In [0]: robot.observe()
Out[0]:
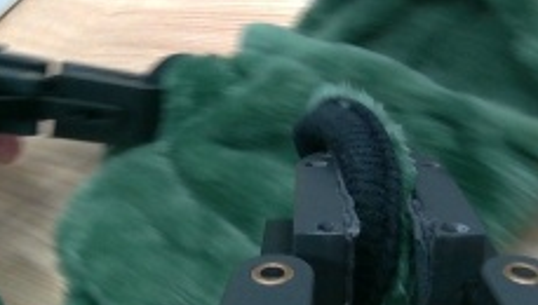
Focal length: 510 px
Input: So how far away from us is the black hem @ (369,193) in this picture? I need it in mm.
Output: ~88 millimetres.
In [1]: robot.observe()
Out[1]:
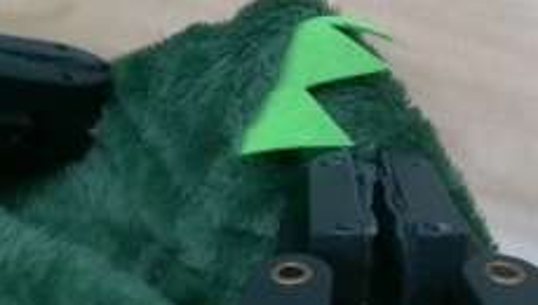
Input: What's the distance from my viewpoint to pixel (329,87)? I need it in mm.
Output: ~93 millimetres.
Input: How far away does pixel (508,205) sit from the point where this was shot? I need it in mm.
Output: ~105 millimetres.
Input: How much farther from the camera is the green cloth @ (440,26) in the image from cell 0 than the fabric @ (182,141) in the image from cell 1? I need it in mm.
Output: 76 millimetres.
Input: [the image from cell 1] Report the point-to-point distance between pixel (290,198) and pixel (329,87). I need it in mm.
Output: ~22 millimetres.
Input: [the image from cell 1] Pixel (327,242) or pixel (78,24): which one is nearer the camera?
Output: Pixel (327,242).
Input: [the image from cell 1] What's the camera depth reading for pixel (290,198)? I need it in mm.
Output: ~87 millimetres.
